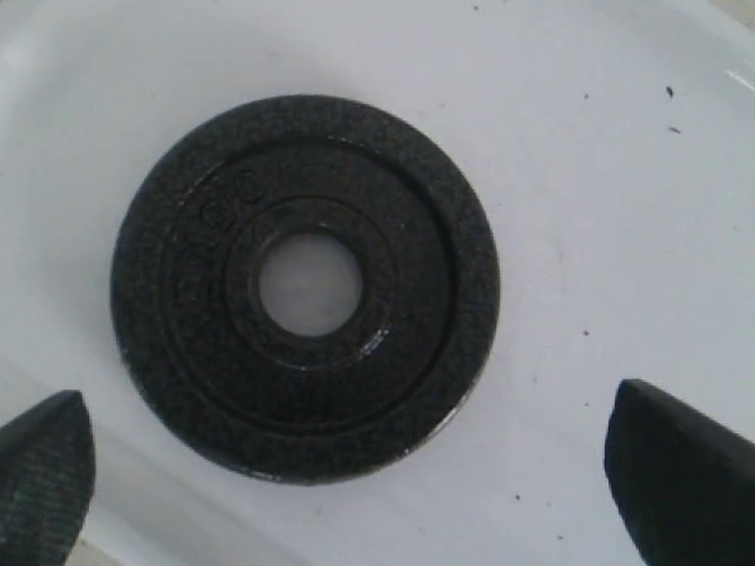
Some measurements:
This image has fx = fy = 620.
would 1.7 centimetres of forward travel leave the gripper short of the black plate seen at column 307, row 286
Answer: yep
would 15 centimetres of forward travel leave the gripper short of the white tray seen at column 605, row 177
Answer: nope
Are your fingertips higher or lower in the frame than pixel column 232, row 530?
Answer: higher
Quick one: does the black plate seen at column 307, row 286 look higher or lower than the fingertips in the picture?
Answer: higher
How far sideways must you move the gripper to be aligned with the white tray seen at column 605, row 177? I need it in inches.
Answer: right by 3 inches
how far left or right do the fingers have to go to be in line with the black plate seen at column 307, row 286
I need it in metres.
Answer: left by 0.01 metres
